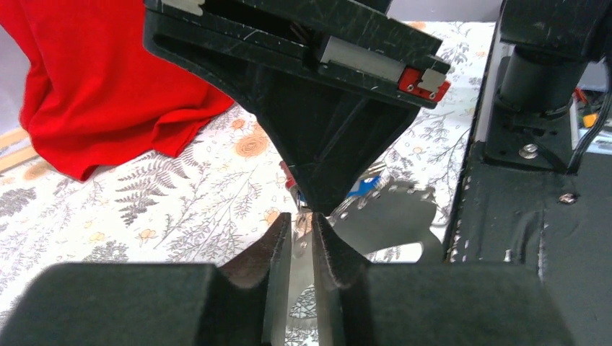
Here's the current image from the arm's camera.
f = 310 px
* **the point at (341, 140) observed depth:** 13.9 centimetres.
* **estimated 3D distance, the point at (341, 140) to the point at (325, 167):** 1.7 centimetres.
* **the point at (463, 108) depth from viewpoint:** 36.6 centimetres.
* **the point at (17, 298) depth from viewpoint:** 29.0 centimetres.
* **the point at (17, 298) to the point at (463, 108) straight line:** 50.4 centimetres.
* **camera depth of the point at (325, 167):** 14.9 centimetres.
* **nearer the camera, the point at (479, 120) or the point at (53, 151):** The point at (479, 120).
